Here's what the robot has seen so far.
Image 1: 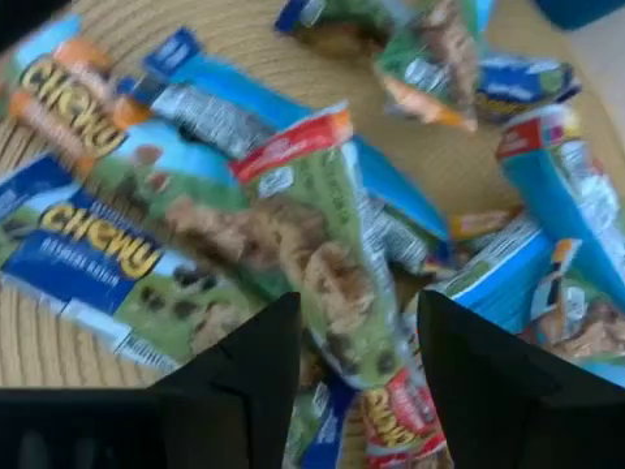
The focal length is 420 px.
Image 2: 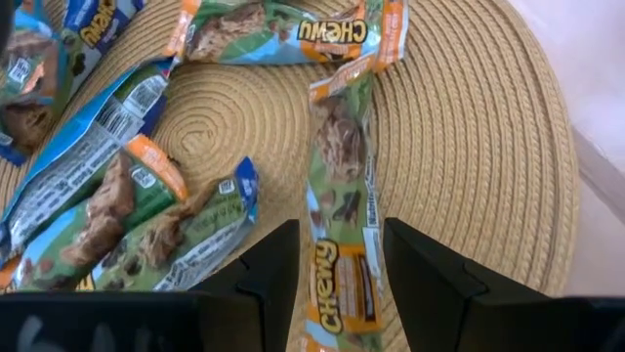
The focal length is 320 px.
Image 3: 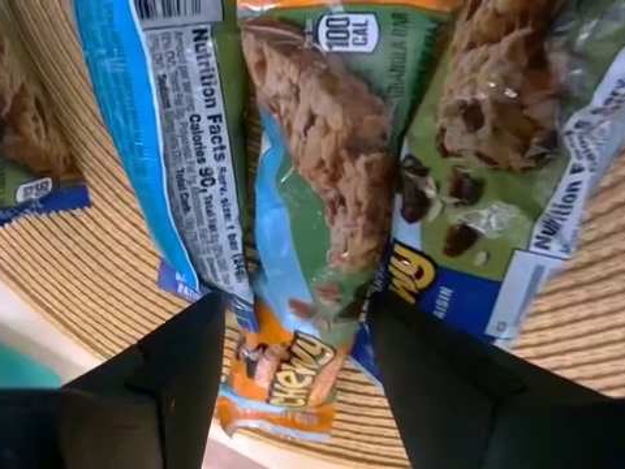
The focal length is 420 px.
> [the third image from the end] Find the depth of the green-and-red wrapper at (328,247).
Somewhere near 134 millimetres.
